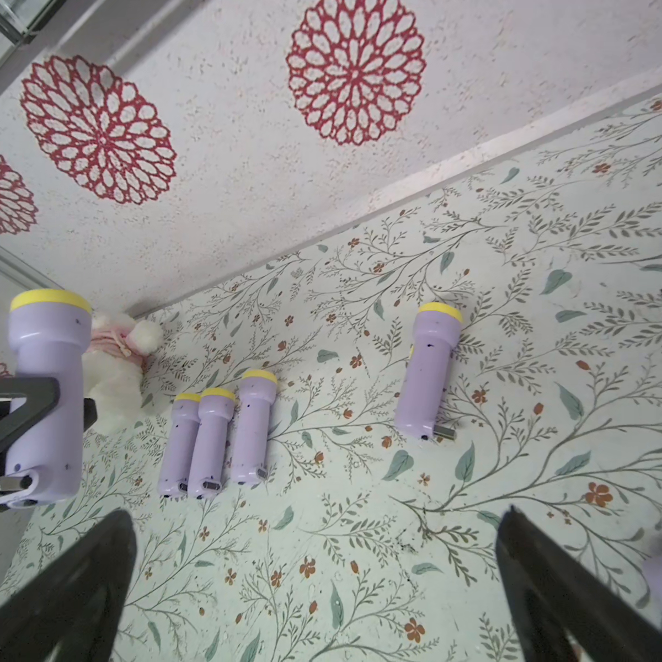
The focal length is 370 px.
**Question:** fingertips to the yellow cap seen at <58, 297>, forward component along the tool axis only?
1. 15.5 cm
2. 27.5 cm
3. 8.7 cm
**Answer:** 1. 15.5 cm

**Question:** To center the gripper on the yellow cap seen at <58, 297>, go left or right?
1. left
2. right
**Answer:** 1. left

